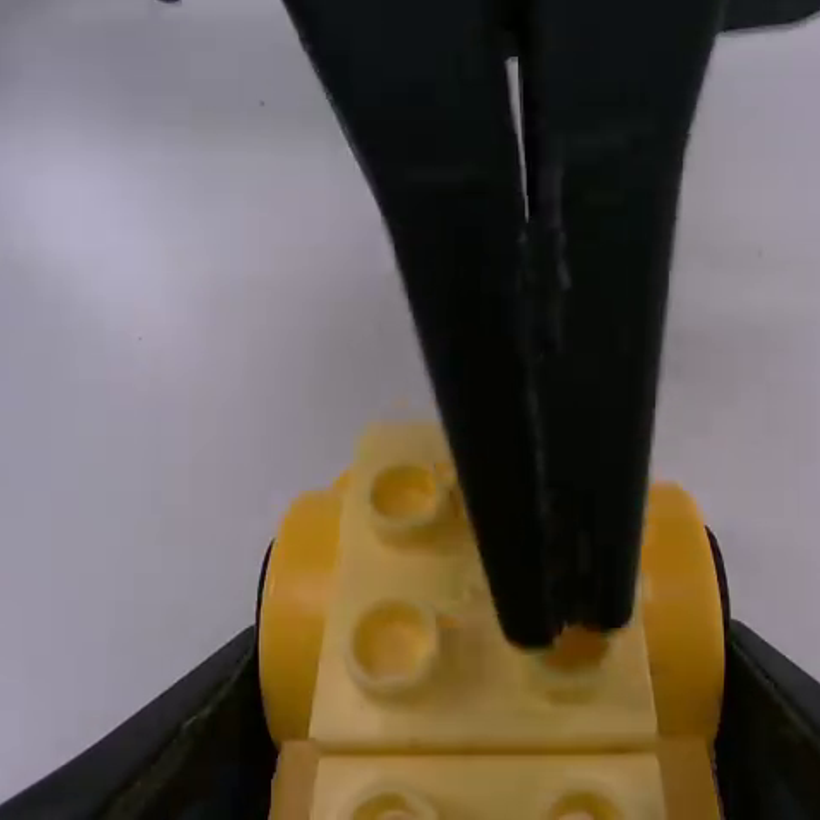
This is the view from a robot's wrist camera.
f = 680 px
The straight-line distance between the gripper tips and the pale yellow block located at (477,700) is 1.5 in.
